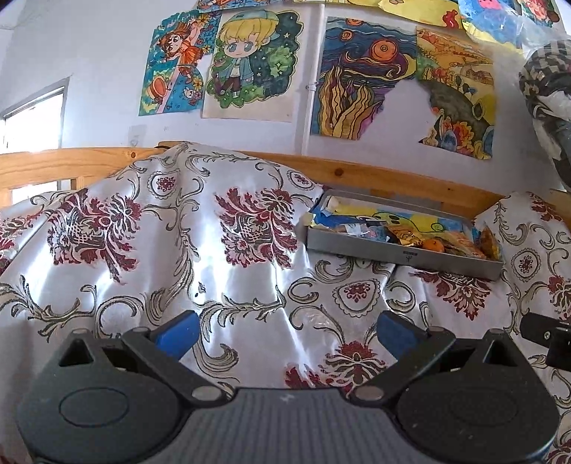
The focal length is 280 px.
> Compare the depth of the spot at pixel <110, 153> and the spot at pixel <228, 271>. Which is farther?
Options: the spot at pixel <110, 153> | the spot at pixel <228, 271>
the spot at pixel <110, 153>
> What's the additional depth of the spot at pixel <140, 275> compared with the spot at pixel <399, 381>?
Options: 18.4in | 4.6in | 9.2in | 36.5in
9.2in
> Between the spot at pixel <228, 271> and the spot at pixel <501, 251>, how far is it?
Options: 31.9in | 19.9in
19.9in
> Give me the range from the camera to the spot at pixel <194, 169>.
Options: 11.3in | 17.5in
17.5in
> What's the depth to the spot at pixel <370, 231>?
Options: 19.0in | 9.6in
19.0in
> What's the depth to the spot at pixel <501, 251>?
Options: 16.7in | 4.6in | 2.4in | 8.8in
16.7in
